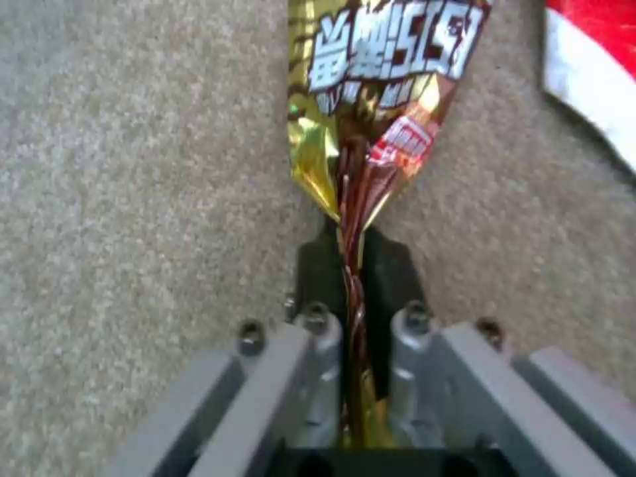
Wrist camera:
The gold-brown snack wrapper seen at (370, 113) and the spot at pixel (44, 48) differ in depth, and the closer of them is the gold-brown snack wrapper seen at (370, 113).
The camera sees the spot at pixel (631, 324) at a depth of 118mm.
The distance from the camera to the spot at pixel (32, 242) is 138mm.
The distance from the spot at pixel (134, 303) to the gold-brown snack wrapper seen at (370, 113) is 109mm.
Taking depth into account, the spot at pixel (516, 183) and the spot at pixel (52, 302) are 196mm apart.
The depth of the spot at pixel (516, 183) is 134mm.
The depth of the spot at pixel (52, 302) is 131mm.
The camera's distance to the spot at pixel (134, 303) comes out to 130mm.
